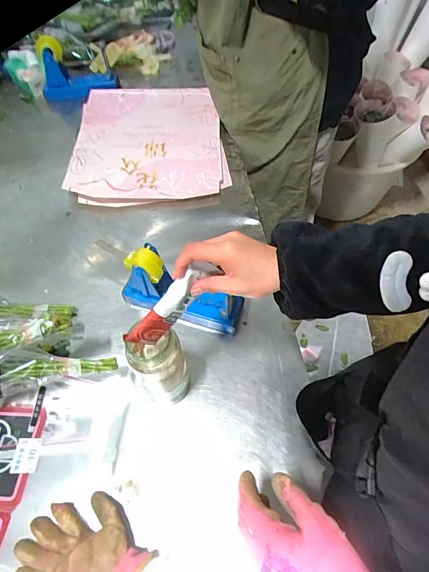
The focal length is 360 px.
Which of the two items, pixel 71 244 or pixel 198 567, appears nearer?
pixel 198 567

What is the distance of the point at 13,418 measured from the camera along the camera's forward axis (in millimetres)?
546

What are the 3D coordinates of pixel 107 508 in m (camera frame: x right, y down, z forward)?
(-0.135, 0.280, 0.457)

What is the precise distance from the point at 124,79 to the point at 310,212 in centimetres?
65.3

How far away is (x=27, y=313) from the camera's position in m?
0.606

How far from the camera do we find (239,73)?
770 millimetres

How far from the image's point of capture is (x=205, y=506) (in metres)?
0.483

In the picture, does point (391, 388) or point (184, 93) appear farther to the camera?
point (184, 93)

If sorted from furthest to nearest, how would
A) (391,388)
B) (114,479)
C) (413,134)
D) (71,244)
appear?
(413,134), (71,244), (114,479), (391,388)

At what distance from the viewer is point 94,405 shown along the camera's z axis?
549 mm

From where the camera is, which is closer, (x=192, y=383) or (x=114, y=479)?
(x=114, y=479)

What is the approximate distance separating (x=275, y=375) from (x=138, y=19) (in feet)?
3.494

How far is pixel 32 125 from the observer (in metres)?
0.969

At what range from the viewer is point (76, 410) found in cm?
54.6

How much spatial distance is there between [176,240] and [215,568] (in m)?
0.524

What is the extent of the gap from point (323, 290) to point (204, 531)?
1.142 feet

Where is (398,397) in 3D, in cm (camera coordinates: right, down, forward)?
(14.0, 8.5, 27.7)

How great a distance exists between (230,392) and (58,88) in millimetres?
908

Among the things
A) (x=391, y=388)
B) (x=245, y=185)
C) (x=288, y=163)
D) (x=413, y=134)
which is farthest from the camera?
(x=413, y=134)

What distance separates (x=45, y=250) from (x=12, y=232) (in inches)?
3.41

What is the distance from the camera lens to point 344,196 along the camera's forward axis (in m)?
1.524

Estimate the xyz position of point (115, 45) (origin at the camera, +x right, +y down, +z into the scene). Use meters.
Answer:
(-0.287, -0.697, 1.053)

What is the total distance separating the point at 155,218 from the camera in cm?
76.8
